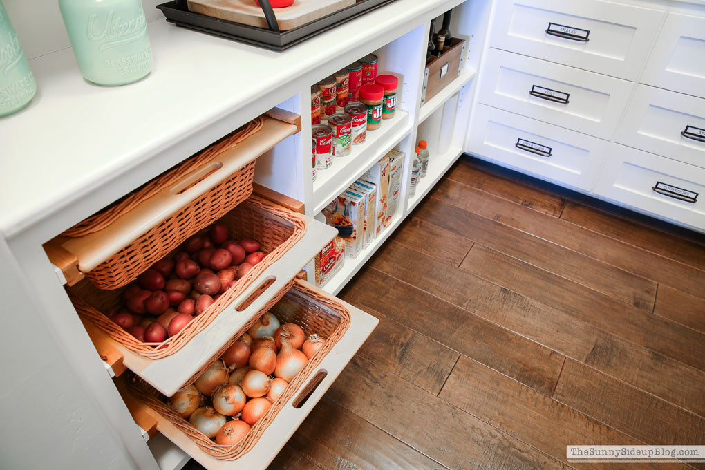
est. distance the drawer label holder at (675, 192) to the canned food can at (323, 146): 1.05m
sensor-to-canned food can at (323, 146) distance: 1.29m
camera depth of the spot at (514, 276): 1.66m
